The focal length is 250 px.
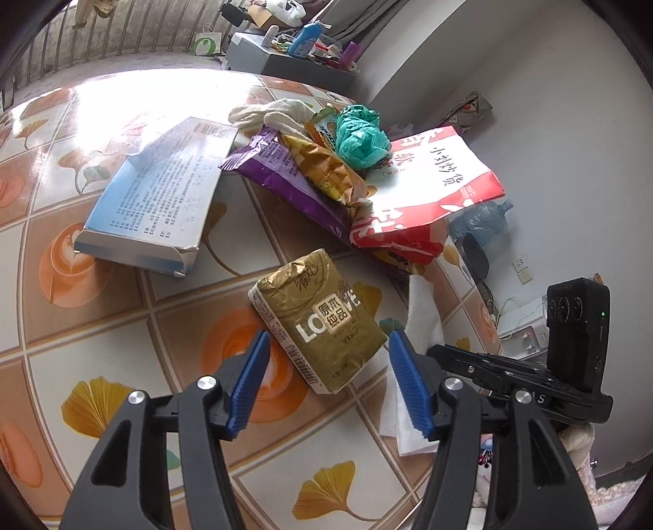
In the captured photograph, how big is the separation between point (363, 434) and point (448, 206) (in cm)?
17.5

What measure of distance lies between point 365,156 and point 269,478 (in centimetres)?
26.9

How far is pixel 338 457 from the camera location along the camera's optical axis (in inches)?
5.21

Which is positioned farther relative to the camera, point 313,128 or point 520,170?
point 520,170

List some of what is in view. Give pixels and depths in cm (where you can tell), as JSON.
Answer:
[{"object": "flat blue-and-white box", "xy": [151, 196], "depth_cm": 11.7}, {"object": "white cloth", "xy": [274, 112], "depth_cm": 18.9}, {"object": "cluttered low cabinet", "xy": [286, 53]}, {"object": "green crumpled bag", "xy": [361, 137], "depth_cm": 21.6}, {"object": "purple bag", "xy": [282, 175], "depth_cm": 17.4}, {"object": "red-and-white snack bag", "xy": [433, 188], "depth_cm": 19.3}]

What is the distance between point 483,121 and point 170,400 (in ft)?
6.007

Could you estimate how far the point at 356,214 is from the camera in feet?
0.692

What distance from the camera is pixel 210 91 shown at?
9.70 inches

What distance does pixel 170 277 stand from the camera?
0.135 m

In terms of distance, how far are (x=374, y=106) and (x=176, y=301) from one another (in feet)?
4.671

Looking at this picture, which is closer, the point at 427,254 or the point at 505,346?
the point at 427,254

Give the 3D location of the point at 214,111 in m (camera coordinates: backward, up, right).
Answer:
(-0.230, 0.189, -0.131)

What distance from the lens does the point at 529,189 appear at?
110.1 cm

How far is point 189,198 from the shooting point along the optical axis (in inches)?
5.10

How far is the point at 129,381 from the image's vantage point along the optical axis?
9.5cm

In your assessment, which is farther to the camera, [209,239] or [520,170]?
[520,170]

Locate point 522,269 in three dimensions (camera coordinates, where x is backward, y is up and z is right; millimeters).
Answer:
(-1270, 23, 1268)

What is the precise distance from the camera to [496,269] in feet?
4.622
